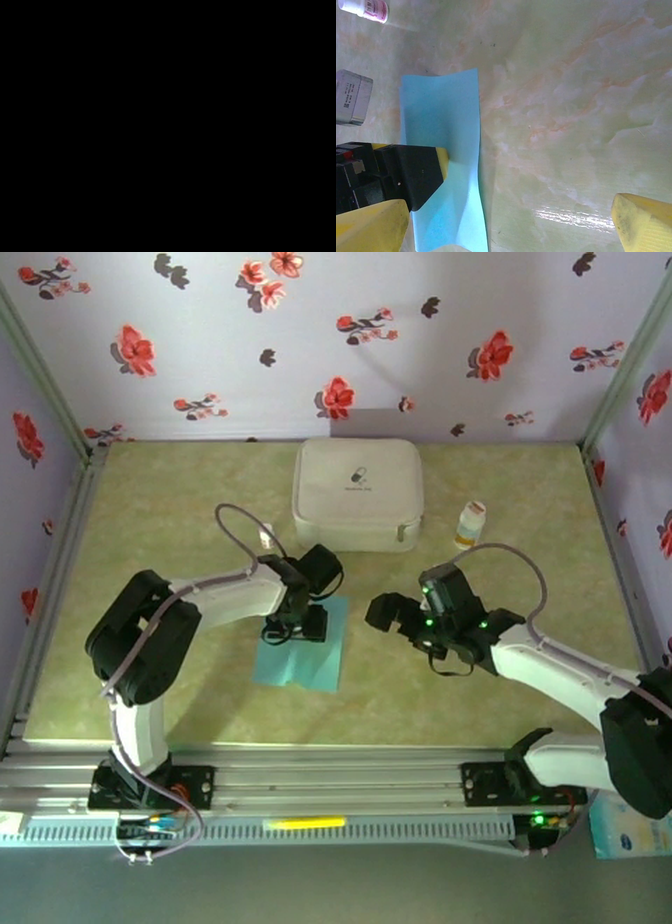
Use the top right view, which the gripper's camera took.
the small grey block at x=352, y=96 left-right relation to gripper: left
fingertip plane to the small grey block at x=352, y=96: 93 millimeters
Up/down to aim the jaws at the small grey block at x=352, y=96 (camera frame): up
